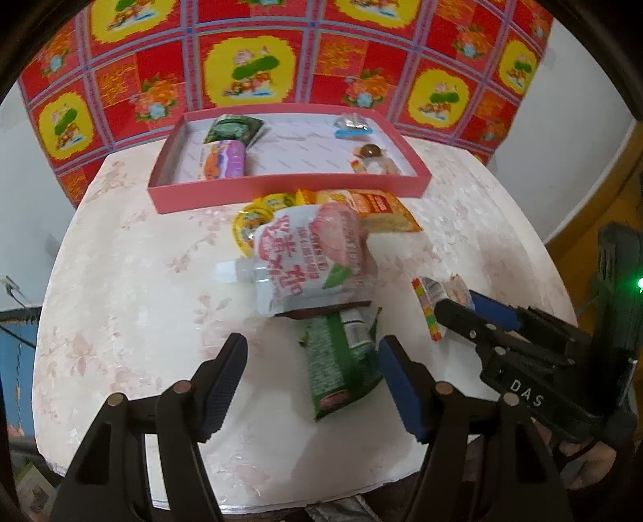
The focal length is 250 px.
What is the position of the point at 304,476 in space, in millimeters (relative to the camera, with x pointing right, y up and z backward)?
(-5, -123, -112)

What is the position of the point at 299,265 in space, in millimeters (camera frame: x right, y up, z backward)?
(-7, 5, -148)

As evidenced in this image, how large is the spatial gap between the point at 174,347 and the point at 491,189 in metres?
0.44

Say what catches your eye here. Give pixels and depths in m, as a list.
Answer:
- pink spouted pouch [309,261]: 0.149 m
- green packet [342,361]: 0.124 m
- yellow packet [249,221]: 0.176 m

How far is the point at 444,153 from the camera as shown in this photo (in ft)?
1.09

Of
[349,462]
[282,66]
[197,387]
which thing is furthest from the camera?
[282,66]

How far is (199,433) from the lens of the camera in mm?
58

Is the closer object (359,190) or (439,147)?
(359,190)

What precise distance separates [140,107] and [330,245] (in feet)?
1.07

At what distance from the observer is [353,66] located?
0.24 m

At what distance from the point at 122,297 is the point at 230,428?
0.418 ft

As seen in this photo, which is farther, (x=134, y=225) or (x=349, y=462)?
(x=134, y=225)

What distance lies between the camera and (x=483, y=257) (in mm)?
222

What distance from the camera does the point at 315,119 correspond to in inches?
12.12

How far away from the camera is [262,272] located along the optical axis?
0.504ft

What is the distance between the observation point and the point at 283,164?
9.80 inches

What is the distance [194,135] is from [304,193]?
0.20m

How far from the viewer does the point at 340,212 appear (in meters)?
0.16
